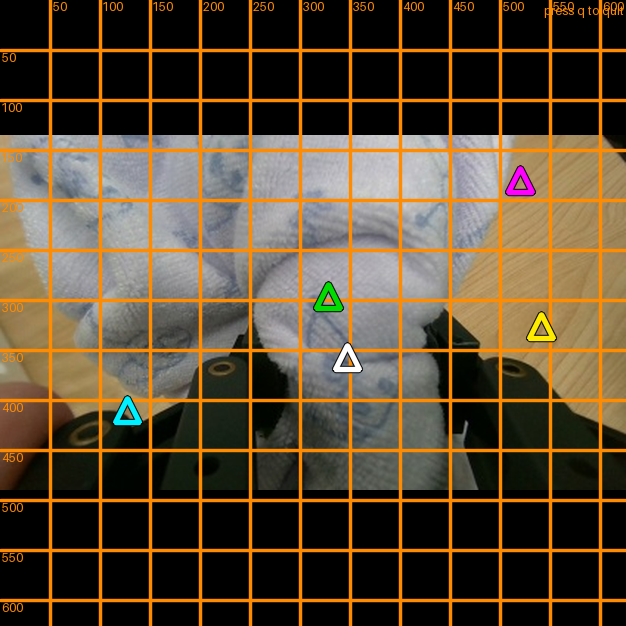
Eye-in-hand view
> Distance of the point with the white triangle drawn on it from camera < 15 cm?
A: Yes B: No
A
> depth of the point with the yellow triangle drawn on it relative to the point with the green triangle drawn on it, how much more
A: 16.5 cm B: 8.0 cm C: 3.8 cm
A
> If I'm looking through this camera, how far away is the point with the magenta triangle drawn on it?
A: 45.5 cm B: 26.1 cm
B
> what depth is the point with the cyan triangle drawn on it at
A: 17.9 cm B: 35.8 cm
A
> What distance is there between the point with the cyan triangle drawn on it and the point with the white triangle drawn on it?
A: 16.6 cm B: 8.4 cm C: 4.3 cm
A
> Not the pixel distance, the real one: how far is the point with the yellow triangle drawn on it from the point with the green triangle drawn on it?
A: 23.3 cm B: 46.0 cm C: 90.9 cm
A
